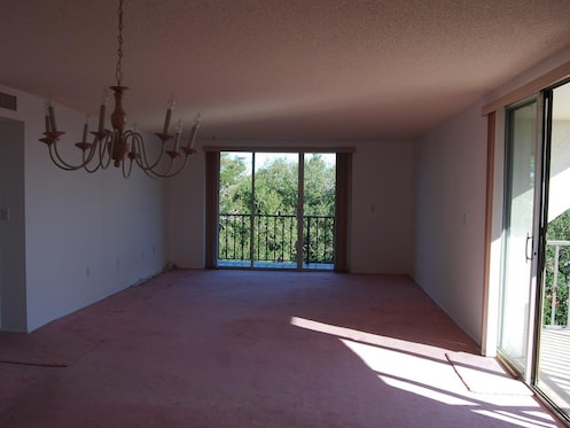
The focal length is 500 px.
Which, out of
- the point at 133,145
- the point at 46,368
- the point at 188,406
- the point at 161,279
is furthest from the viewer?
the point at 161,279

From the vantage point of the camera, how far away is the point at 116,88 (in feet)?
6.75

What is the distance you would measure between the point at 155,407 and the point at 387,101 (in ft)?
10.5

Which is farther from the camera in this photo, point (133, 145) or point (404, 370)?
point (404, 370)

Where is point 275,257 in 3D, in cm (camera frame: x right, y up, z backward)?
(-16, -74, -843)

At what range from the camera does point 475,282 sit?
14.4ft

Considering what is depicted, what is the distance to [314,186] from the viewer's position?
8.15 metres

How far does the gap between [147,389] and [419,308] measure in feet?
11.4

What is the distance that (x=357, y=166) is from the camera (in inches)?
314

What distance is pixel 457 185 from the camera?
5135 millimetres

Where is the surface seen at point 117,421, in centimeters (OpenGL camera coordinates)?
(-94, -116, -273)

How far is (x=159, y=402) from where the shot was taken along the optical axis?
9.84 ft

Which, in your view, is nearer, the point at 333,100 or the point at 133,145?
the point at 133,145

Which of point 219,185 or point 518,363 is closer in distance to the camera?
point 518,363

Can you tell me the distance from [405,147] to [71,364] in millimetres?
6007

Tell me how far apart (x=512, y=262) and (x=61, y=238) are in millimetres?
4142

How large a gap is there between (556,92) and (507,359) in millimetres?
1961

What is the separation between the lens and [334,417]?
2.85m

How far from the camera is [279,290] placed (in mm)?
6512

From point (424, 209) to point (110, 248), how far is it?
4.19 m

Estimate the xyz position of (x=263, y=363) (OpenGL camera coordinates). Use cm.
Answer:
(-17, -113, -372)

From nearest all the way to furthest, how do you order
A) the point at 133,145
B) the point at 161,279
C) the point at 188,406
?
the point at 133,145 → the point at 188,406 → the point at 161,279

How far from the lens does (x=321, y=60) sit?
10.3ft
